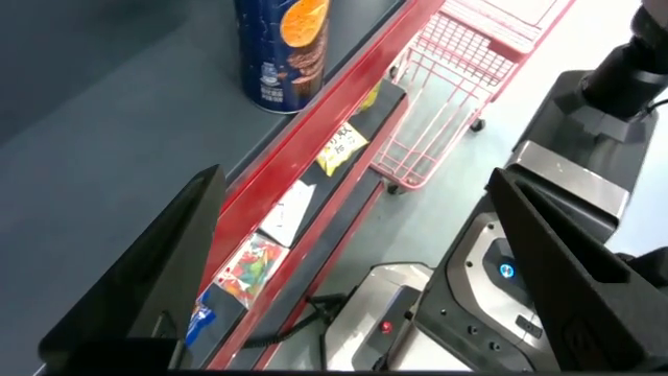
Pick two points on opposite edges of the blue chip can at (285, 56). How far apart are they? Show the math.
Real span ~ 5.8 cm
Edge pixels: (241, 56), (325, 56)
Span in the image = 325 - 241 = 84 px
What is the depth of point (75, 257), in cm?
20.9
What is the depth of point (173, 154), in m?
0.249
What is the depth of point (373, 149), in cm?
81.9
